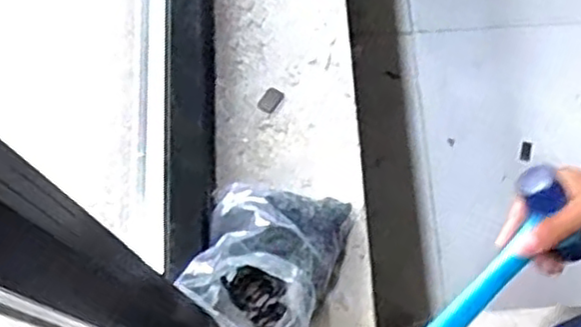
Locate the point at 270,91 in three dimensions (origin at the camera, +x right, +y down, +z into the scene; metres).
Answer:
(-0.026, -0.095, 0.930)

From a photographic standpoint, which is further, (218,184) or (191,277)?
(218,184)

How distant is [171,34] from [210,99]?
0.306 ft

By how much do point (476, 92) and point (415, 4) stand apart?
0.892 ft

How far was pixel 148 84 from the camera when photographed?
2.879ft

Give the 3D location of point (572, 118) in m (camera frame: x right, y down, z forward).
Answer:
(0.657, -0.107, 1.534)

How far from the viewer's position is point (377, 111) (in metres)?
1.533

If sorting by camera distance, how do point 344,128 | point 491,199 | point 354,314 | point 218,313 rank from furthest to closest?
1. point 491,199
2. point 344,128
3. point 354,314
4. point 218,313

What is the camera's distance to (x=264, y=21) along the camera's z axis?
38.30 inches

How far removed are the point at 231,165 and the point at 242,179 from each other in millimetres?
30

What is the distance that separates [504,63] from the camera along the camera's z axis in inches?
62.63

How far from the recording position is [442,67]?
159.1cm

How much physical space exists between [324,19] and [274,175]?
0.237m

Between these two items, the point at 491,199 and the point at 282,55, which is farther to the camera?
the point at 491,199

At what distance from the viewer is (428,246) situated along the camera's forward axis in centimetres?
143.5

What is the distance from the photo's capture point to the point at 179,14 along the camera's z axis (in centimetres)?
92.2

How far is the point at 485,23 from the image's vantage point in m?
1.657

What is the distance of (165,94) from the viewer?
86.3 centimetres

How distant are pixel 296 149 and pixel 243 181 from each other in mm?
85

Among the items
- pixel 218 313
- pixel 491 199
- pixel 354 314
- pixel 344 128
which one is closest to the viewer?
pixel 218 313

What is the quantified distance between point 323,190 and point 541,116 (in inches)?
34.60

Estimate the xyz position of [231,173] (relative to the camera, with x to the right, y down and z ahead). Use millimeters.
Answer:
(-74, 14, 884)

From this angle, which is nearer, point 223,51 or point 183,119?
point 183,119
